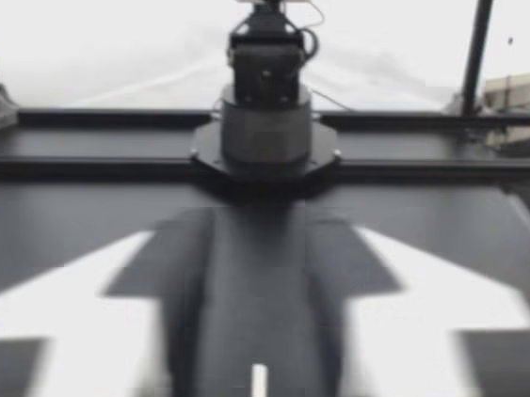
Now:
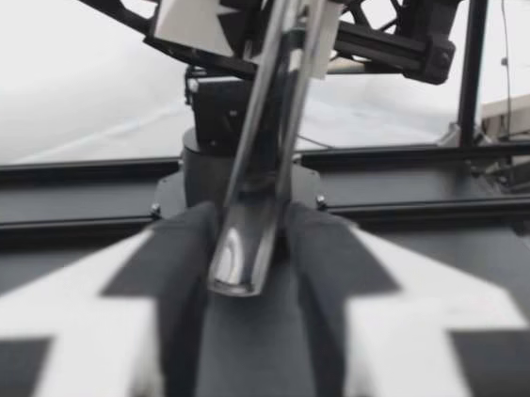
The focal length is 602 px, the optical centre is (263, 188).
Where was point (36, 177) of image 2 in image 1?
[84, 120]
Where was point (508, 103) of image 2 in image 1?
[508, 80]
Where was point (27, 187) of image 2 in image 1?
[77, 129]
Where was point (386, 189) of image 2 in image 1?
[394, 148]
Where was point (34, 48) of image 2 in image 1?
[84, 3]
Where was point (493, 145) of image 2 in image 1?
[491, 116]
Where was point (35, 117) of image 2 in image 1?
[80, 66]
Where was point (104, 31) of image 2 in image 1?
out of view
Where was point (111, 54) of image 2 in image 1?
[152, 12]
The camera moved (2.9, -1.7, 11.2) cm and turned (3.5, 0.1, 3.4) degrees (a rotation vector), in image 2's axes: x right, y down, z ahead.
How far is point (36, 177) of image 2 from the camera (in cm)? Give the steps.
Same point in image 1: (84, 120)
Lens distortion: small
With the camera's turn undone = (84, 120) rotated by (-3.5, -0.1, -3.4) degrees = (81, 168)
Shift in x = 81 - 36 = 45 px
Pixels from centre = 81 - 263 = -182 px
Depth = (focal length × move right - pixels from centre × move ahead) / shift = (602 × 2.9 - (-182) × 11.2) / 45 = (1745.8 - (-2038.4)) / 45 = 3784.2 / 45 = 84.1 cm
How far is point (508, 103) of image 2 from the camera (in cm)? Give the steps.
Same point in image 1: (508, 80)
Lens distortion: small
With the camera's turn undone = (508, 80) rotated by (-3.5, -0.1, -3.4) degrees = (499, 104)
Shift in x = 499 - 508 = -9 px, too small to triangulate
Depth by eye ≈ 97.5 cm
